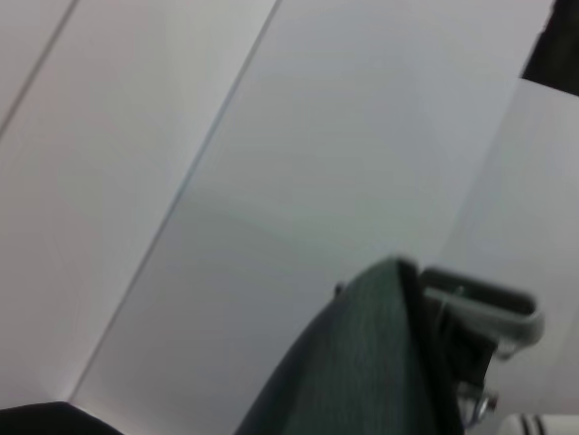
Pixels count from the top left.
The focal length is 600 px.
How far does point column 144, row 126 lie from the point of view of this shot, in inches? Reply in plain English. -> The distance from the camera to point column 144, row 126 is 28.9 in.
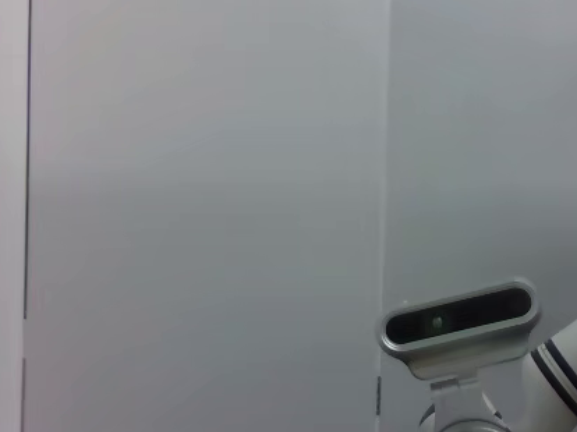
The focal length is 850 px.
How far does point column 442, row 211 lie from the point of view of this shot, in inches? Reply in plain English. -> The distance from the camera to point column 442, row 211 is 56.3 in.
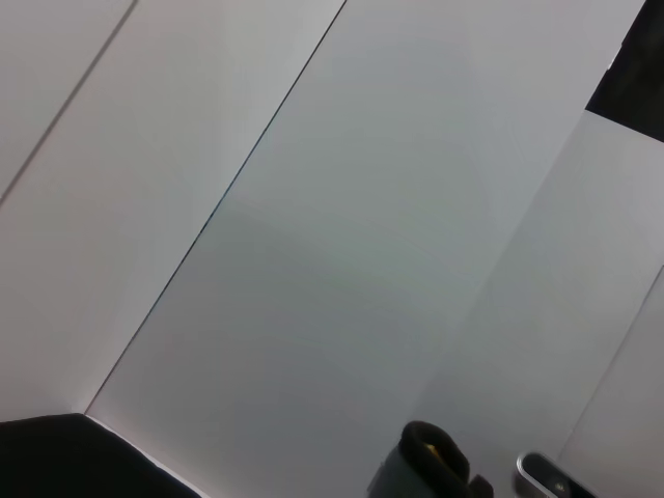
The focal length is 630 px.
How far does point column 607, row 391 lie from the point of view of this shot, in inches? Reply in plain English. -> The distance from the camera to point column 607, row 391 is 54.6 in.
